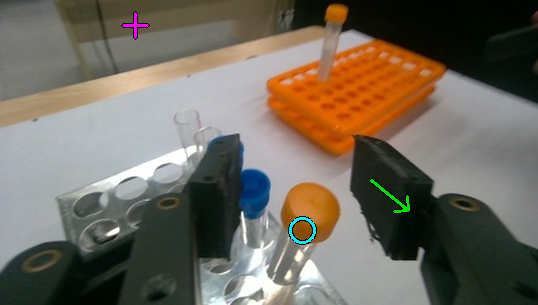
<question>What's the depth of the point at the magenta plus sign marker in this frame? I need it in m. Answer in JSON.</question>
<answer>{"estimate_m": 1.384}</answer>
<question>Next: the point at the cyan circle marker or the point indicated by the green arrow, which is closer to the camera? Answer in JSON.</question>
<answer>{"estimate": "point indicated by the green arrow"}</answer>
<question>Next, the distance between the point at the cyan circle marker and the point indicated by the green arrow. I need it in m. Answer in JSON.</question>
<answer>{"estimate_m": 0.037}</answer>
